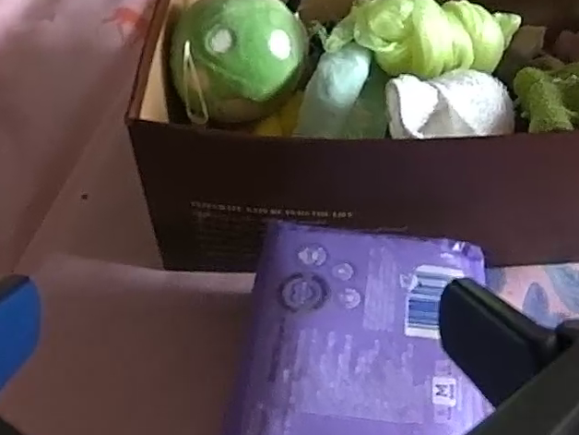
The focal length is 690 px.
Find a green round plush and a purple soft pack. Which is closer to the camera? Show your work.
Green round plush: pixel (240, 57), depth: about 36.3 cm
Purple soft pack: pixel (358, 352), depth: about 25.6 cm
Comparison: 25.6 < 36.3
Closer to the camera: purple soft pack
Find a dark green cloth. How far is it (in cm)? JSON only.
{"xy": [567, 93], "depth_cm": 34.7}
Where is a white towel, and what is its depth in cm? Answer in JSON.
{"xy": [454, 102], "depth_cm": 32.7}
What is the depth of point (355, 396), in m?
0.240
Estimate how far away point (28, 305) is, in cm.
13.3
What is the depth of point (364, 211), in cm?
31.3
